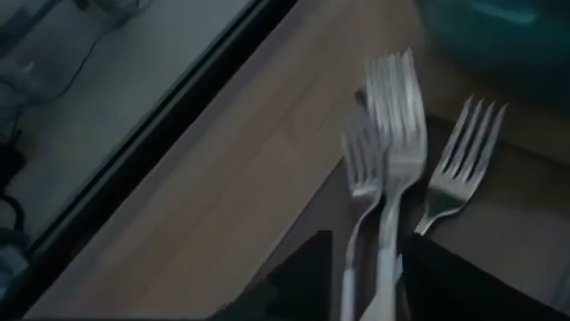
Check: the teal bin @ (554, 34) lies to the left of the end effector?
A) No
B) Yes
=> A
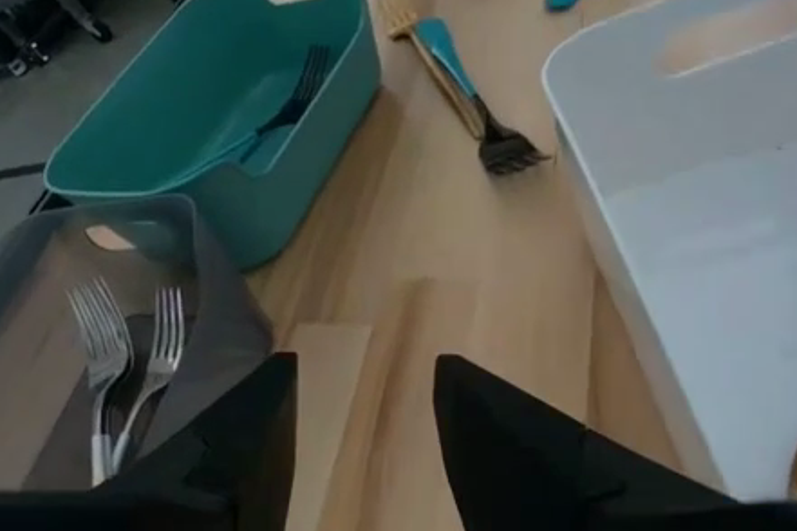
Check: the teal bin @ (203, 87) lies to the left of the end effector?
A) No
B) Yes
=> B
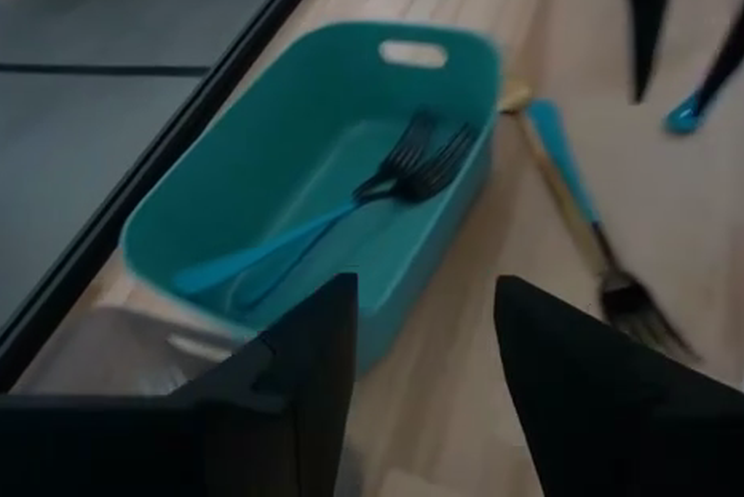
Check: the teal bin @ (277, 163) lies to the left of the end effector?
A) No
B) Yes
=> B
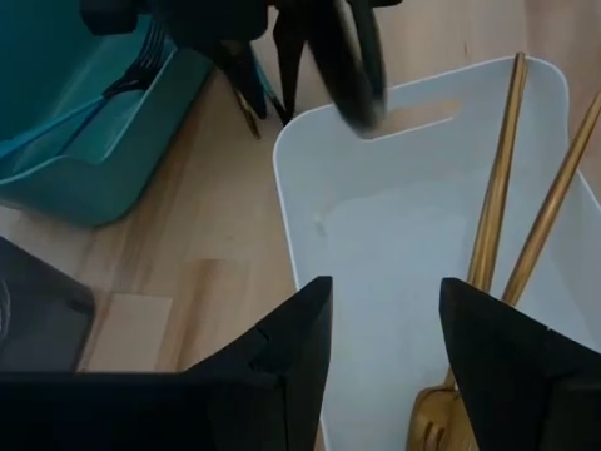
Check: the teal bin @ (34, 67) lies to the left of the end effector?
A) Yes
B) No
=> A
